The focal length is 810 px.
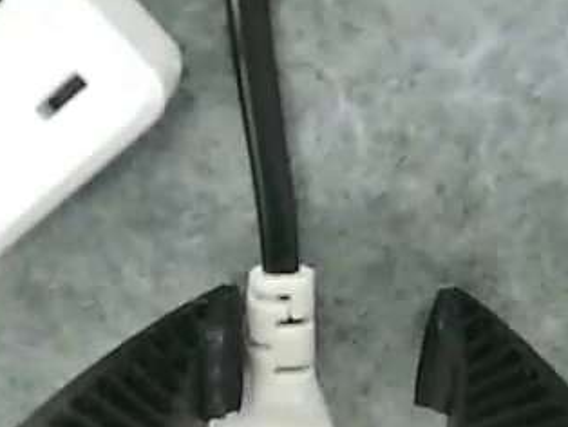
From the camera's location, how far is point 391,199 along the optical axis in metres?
0.115

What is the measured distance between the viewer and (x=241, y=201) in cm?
11.6

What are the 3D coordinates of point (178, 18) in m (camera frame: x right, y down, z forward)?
(-0.014, -0.025, 0.105)

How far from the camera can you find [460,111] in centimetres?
10.9

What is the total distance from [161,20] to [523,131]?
0.166 ft

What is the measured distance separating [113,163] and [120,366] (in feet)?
0.092

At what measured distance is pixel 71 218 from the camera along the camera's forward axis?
11.8 cm

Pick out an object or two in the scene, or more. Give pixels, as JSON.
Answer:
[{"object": "black cord", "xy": [252, 24]}]

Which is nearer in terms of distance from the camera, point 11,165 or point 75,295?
point 11,165

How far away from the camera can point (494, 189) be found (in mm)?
113

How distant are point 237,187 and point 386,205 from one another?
2.1cm

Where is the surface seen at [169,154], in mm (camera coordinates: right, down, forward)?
(-16, -8, 113)

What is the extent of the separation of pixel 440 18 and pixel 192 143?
0.122 feet

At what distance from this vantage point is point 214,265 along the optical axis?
12.0 cm

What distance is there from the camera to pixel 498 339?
0.357ft

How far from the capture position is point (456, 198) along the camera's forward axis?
0.114m

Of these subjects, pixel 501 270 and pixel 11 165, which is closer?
pixel 11 165
